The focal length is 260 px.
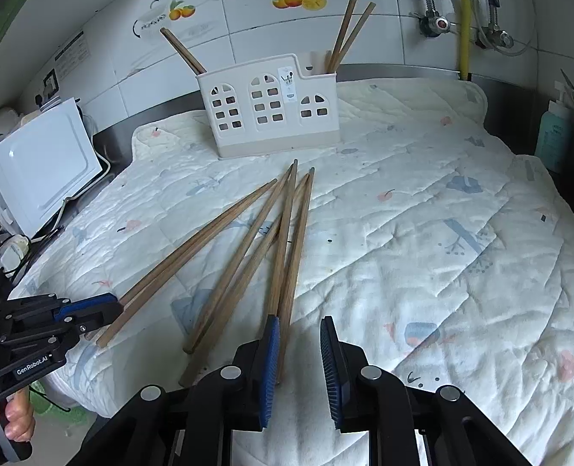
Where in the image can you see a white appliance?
(42,164)

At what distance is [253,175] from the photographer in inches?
12.67

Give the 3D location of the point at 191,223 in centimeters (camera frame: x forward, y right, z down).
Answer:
(26.1, -9.9, -1.1)

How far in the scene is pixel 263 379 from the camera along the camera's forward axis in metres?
0.074

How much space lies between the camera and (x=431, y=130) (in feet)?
1.242

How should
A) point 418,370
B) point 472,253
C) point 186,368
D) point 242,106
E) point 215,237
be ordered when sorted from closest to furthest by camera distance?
point 418,370
point 186,368
point 472,253
point 215,237
point 242,106

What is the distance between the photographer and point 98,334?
16.2cm

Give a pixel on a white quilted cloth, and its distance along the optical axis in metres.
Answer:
(447, 266), 0.156 metres

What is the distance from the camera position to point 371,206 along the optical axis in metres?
0.227

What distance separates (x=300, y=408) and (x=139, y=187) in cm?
42.3

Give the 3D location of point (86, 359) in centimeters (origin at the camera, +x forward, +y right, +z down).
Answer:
(14.4, -16.0, 9.4)

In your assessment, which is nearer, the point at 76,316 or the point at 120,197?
the point at 76,316

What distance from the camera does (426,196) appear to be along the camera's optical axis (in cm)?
22.5

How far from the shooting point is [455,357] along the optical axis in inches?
4.17

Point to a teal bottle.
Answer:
(554,134)

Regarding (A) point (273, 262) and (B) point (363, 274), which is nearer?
(B) point (363, 274)

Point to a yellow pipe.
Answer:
(464, 19)

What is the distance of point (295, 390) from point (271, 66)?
0.351 meters

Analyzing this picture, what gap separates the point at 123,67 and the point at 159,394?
727mm

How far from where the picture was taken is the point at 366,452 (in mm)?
83

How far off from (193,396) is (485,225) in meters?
0.237
